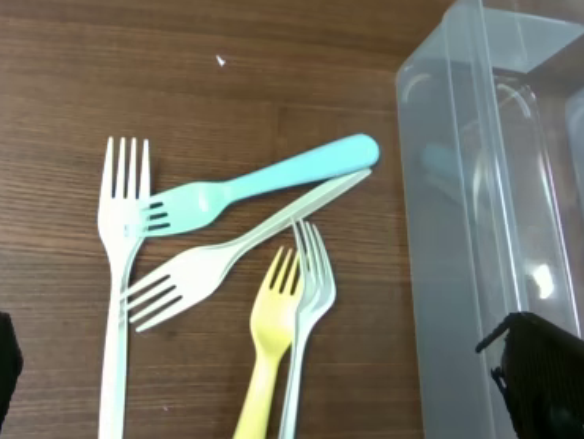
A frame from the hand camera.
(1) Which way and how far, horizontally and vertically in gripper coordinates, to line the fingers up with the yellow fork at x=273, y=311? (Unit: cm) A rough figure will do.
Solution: It's 1 cm right and 12 cm down in the gripper's frame.
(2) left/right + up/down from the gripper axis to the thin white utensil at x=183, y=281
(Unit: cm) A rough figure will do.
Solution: It's 4 cm left and 11 cm down.
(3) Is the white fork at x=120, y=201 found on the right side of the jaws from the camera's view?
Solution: no
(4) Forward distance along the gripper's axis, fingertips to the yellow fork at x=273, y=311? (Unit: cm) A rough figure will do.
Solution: Roughly 14 cm ahead of the tips.
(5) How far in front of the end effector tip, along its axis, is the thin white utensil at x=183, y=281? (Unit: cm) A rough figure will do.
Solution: 14 cm ahead.
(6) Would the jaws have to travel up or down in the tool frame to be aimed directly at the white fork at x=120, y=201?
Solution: In the gripper's own frame, pointing straight at the white fork at x=120, y=201 requires the gripper to move down.
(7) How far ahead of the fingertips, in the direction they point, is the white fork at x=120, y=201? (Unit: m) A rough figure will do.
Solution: Estimated 0.17 m.
